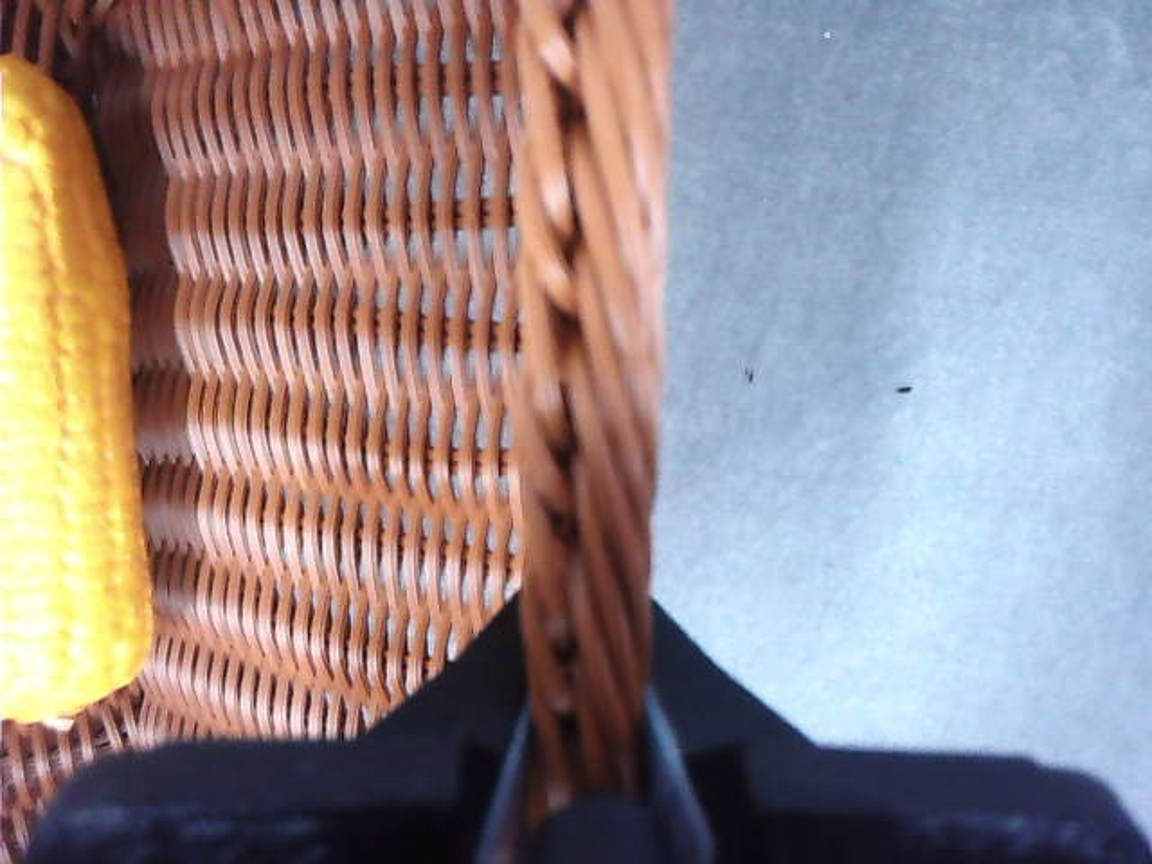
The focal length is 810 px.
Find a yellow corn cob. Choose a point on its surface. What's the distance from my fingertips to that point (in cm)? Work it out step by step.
Where the fingertips would meet: pixel (589, 586), depth ≈ 13.4 cm
Yellow corn cob: pixel (63, 398), depth ≈ 20.2 cm
Ahead = object depth − fingertip depth = 20.2 − 13.4 = 6.8 cm
Right of the fingertips ≈ -13.0 cm
Down from the fingertips ≈ -3.4 cm
Distance = √(ahead² + right² + down²) = √(6.8² + (-13.0)² + (-3.4)²) = 15.1 cm
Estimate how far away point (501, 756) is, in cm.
8.6
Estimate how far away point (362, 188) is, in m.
0.19
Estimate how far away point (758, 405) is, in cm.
29.1
